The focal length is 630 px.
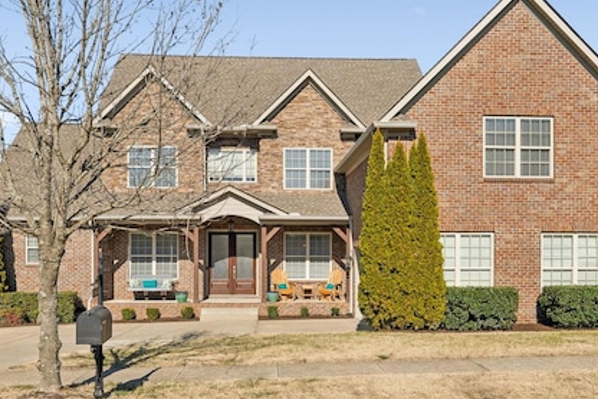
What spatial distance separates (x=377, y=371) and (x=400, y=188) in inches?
248

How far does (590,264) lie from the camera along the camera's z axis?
54.8 feet

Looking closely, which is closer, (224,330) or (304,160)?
(224,330)

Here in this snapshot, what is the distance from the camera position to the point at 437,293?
15.1 metres

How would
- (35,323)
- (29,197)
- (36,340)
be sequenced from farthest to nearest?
1. (35,323)
2. (36,340)
3. (29,197)

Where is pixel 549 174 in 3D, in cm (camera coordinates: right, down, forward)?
(675, -67, 1679)

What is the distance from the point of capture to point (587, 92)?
16889mm

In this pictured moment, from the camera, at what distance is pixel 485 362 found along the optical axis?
10.8 meters

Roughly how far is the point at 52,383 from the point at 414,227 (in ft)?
30.8

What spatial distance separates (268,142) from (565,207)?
10.2m

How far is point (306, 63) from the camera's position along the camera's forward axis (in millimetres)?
26756

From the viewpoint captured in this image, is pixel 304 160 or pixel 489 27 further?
pixel 304 160

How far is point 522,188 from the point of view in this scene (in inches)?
656

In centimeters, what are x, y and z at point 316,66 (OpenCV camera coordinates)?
(76, -554, 2652)

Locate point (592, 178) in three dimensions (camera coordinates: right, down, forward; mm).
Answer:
(7930, -556, 16812)

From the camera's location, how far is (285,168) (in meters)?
22.3

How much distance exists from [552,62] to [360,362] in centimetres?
1044

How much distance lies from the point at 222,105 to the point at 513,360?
14.6 m

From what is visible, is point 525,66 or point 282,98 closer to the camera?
point 525,66

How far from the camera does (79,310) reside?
68.8 feet

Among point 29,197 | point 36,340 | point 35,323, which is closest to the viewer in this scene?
point 29,197

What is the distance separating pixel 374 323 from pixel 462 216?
378 cm

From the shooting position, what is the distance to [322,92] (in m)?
22.3
